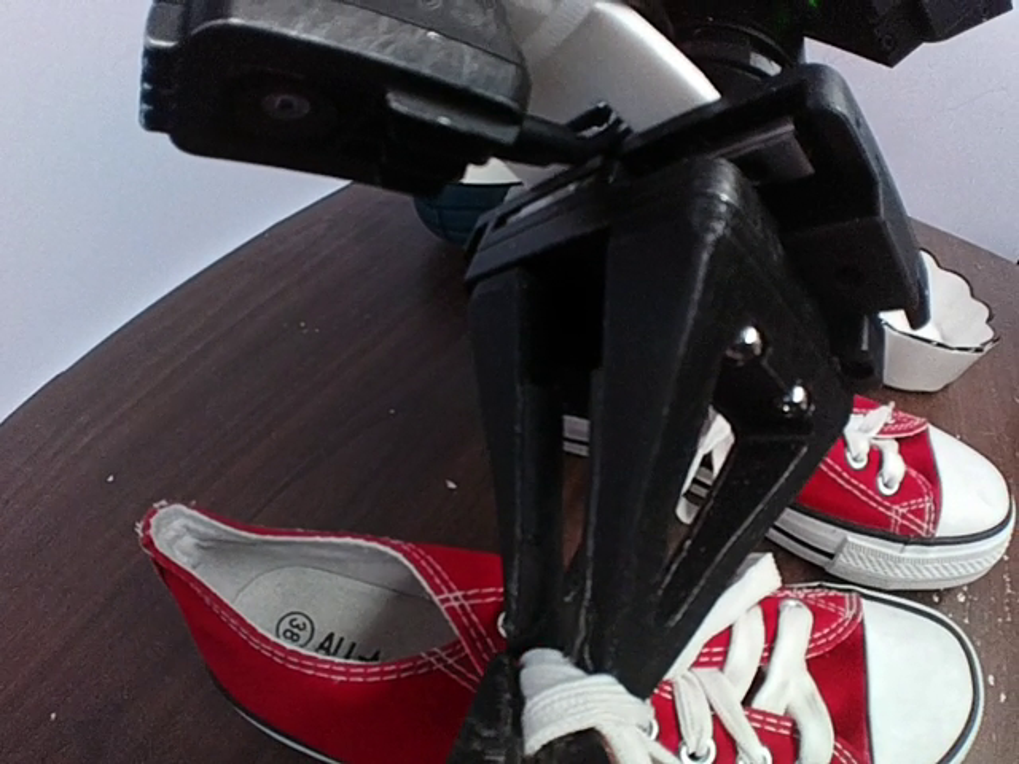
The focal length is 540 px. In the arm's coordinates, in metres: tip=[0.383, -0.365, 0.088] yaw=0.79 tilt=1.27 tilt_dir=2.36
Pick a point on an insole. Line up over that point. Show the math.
Insole: at (320, 611)
Spot straight below the gripper: (531, 748)
Error right in the image: about -0.068 m
Error up in the image: about 0.035 m
Image right, in the arm's axes = (cos(yaw), sin(yaw)) = (cos(0.79), sin(0.79)) = (0.704, 0.710)
Image up, in the arm's axes = (-sin(yaw), cos(yaw)) = (-0.710, 0.704)
Move = error right * image right + error up * image up = -0.068 * (0.704, 0.710) + 0.035 * (-0.710, 0.704) = (-0.073, -0.024) m
Goal = tip + move = (0.383, -0.365) + (-0.073, -0.024) = (0.310, -0.389) m
Distance to move = sqrt((-0.073)^2 + (-0.024)^2) = 0.077 m
Lined up before moving (within 0.02 m)? 0.077 >= 0.02, so no
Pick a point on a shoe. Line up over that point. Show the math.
Shoe: at (347, 643)
Spot straight below the gripper: (531, 748)
Error right in the image: about -0.058 m
Error up in the image: about 0.026 m
Image right, in the arm's axes = (cos(yaw), sin(yaw)) = (cos(0.79), sin(0.79)) = (0.704, 0.710)
Image up, in the arm's axes = (-sin(yaw), cos(yaw)) = (-0.710, 0.704)
Move = error right * image right + error up * image up = -0.058 * (0.704, 0.710) + 0.026 * (-0.710, 0.704) = (-0.059, -0.023) m
Goal = tip + move = (0.383, -0.365) + (-0.059, -0.023) = (0.324, -0.388) m
Distance to move = sqrt((-0.059)^2 + (-0.023)^2) = 0.063 m
Lined up before moving (within 0.02 m)? 0.063 >= 0.02, so no
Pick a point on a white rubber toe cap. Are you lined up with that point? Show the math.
White rubber toe cap: at (975, 489)
Spot straight below the gripper: (531, 748)
Error right in the image: about 0.174 m
Error up in the image: about 0.060 m
Image right, in the arm's axes = (cos(yaw), sin(yaw)) = (cos(0.79), sin(0.79)) = (0.704, 0.710)
Image up, in the arm's axes = (-sin(yaw), cos(yaw)) = (-0.710, 0.704)
Move = error right * image right + error up * image up = 0.174 * (0.704, 0.710) + 0.060 * (-0.710, 0.704) = (0.080, 0.166) m
Goal = tip + move = (0.383, -0.365) + (0.080, 0.166) = (0.463, -0.199) m
Distance to move = sqrt(0.080^2 + 0.166^2) = 0.184 m
Lined up (within 0.02 m)? 0.184 >= 0.02, so no
